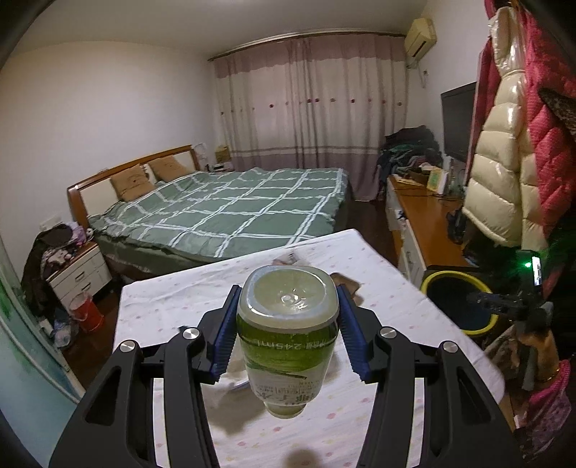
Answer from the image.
Input: If I'm looking through this camera, how far away is pixel <154, 331>? Measure in centimetres. Reply in plain English.
Output: From where the picture was taken, pixel <154, 331> is about 35.7 centimetres away.
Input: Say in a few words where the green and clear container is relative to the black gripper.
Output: Between its two fingers
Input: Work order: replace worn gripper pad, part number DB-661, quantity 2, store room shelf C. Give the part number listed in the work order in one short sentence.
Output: The part number is DB-661.
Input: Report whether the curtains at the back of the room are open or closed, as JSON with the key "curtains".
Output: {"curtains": "closed"}
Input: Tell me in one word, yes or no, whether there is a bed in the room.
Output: Yes
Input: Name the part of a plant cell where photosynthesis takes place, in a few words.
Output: The chloroplast
